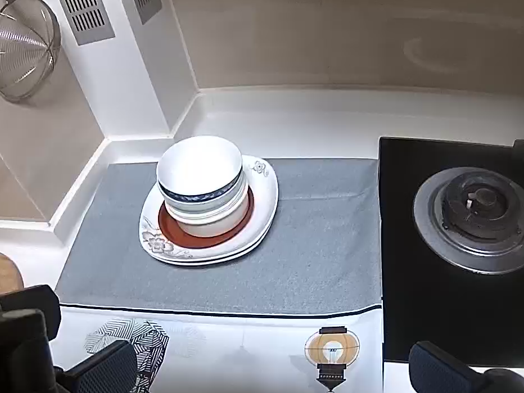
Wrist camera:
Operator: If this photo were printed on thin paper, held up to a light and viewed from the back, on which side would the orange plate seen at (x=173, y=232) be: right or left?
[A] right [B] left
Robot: A
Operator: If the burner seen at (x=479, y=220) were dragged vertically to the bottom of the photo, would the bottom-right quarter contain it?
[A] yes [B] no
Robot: A
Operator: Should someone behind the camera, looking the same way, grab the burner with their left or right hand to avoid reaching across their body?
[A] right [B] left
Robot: A
